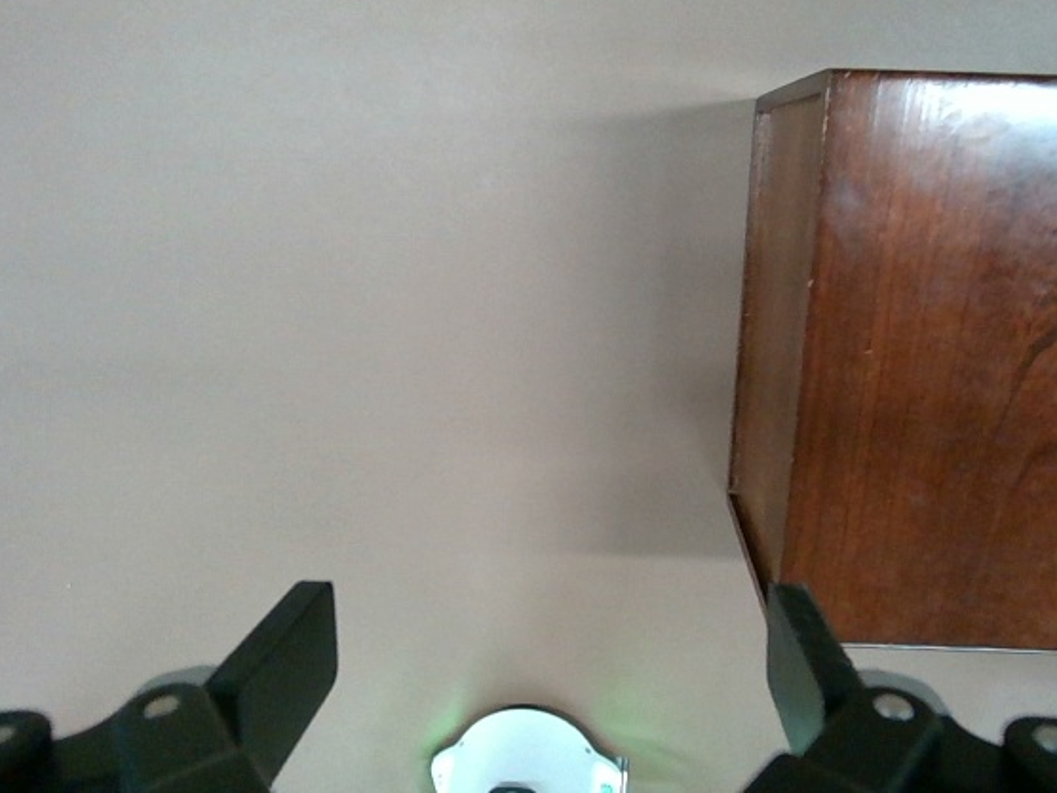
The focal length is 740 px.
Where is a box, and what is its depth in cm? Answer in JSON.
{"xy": [983, 354], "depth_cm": 41.5}
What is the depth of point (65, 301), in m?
0.641
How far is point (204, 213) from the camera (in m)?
0.620
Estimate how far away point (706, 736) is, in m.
0.734
